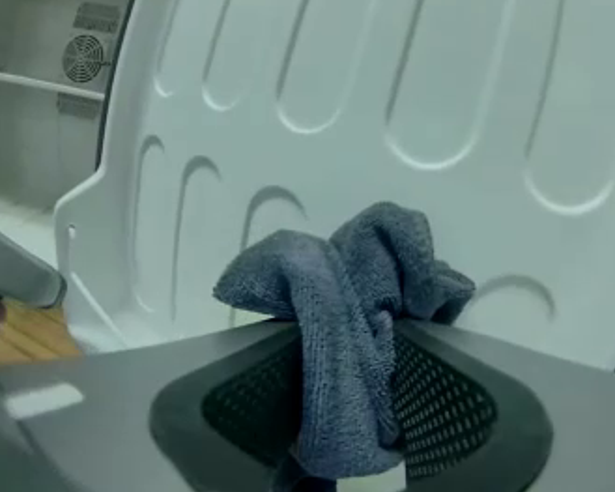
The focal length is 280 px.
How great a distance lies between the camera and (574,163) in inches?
2.95

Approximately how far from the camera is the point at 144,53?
0.171 m

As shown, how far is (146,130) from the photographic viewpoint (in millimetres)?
195

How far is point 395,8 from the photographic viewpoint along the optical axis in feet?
0.300

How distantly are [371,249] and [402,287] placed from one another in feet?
0.061

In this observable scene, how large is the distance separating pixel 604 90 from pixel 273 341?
0.502 feet

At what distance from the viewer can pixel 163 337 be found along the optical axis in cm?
24.6

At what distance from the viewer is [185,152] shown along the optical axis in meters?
0.176

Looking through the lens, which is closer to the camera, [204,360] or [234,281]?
[204,360]

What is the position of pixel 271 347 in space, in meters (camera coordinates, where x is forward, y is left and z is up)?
(0.091, 0.011, -0.032)

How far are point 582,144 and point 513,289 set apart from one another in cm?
6.5

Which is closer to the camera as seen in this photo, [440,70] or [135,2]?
[440,70]

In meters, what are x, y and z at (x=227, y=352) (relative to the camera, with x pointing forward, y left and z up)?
(0.085, 0.024, -0.032)

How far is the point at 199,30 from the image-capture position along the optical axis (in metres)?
0.151

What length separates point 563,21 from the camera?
0.059 metres

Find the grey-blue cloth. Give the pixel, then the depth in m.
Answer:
(348, 289), 0.103 m

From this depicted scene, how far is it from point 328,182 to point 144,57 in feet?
0.586

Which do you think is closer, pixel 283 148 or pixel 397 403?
pixel 397 403
